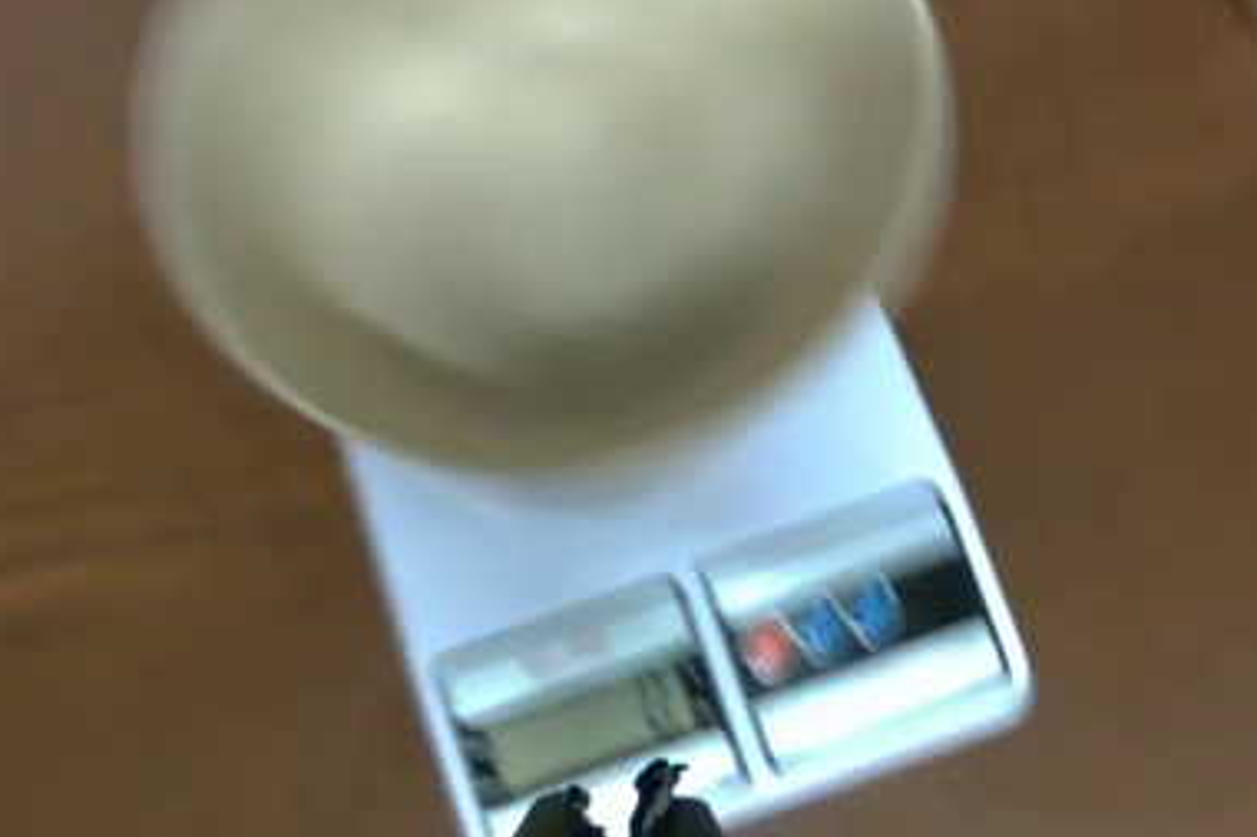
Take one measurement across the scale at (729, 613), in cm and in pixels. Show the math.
Real size ≈ 15.2 cm
Opposite edges: (411, 673), (970, 509)
Size in pixels = √((970 − 411)² + (673 − 509)²) = 583 px
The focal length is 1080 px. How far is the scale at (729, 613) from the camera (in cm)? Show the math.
Depth = focal length × real size / size in pixels = 1080 × 15.2 / 583 = 28.2 cm
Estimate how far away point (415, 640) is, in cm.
28.1
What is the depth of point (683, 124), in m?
0.289
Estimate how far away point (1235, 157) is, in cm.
32.6
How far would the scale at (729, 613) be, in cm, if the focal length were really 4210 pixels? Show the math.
Depth = focal length × real size / size in pixels = 4210 × 15.2 / 583 = 109.8 cm
